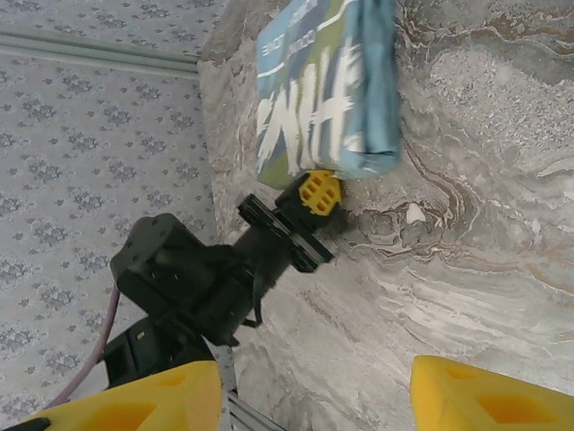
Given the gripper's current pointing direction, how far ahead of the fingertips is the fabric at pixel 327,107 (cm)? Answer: 30.9 cm
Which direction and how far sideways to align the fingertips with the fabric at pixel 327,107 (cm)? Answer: 1.6 cm to the right
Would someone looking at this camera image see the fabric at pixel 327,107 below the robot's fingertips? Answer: no
